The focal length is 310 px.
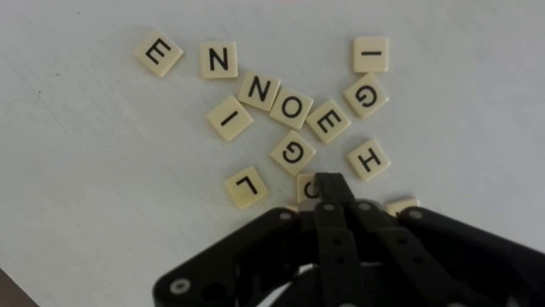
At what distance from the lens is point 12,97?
0.537 ft

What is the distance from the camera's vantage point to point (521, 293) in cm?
9.0

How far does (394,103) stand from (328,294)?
130 millimetres

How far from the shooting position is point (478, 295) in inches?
2.95

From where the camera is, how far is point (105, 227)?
17.4 cm

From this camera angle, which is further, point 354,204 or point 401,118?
point 401,118

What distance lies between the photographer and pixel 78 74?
0.163m

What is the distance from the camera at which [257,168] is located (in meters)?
0.174

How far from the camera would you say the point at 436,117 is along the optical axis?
6.96 inches

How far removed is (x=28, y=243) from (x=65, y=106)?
0.260 feet

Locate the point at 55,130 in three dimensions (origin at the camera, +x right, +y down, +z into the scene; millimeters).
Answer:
(-117, -13, 166)

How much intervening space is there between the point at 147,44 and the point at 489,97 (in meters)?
0.189

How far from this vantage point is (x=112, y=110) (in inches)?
6.55

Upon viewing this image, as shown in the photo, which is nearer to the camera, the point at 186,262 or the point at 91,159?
the point at 186,262

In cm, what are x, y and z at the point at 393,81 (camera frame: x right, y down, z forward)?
(6.6, -4.1, 17.3)

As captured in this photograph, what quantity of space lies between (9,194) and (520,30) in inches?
11.58

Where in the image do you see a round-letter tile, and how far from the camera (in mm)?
[307,187], 175 mm
